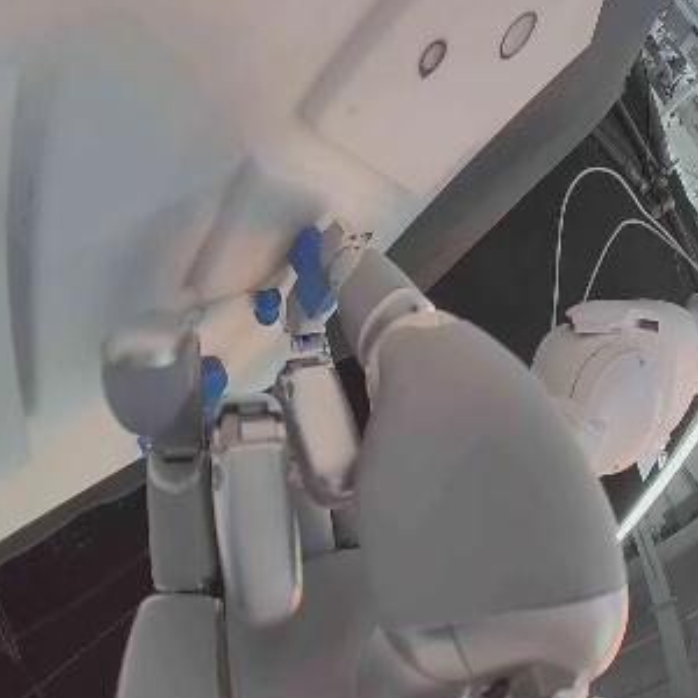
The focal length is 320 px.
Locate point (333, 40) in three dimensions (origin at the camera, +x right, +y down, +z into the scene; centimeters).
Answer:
(-0.6, -6.7, 7.0)

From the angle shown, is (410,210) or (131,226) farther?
(410,210)

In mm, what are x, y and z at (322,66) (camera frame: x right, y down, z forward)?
(-9, -64, 76)

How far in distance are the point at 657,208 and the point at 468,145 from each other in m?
0.582

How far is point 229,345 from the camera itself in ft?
0.617

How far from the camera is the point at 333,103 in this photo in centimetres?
8.3

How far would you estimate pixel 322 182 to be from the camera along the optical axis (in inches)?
4.62

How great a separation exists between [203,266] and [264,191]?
0.104ft

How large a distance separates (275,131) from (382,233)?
12.3cm

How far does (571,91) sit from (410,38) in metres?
0.246

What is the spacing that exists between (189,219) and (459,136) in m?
0.142

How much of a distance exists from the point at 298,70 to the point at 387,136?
4.9 cm

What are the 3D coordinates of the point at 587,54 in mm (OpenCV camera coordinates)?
(175, -185, 154)

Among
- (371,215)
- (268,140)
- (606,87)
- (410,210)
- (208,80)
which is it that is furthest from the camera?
(606,87)

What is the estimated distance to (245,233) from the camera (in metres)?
0.107

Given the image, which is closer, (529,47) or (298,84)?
(298,84)

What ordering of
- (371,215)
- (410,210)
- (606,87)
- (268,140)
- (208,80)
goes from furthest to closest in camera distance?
(606,87)
(410,210)
(371,215)
(268,140)
(208,80)

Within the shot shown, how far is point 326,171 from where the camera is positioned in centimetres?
11.5

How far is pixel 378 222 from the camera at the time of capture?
17.7cm

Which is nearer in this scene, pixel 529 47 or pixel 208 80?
pixel 208 80

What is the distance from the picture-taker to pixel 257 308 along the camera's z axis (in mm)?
158

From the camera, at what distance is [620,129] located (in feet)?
1.411

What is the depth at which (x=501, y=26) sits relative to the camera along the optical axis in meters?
0.087
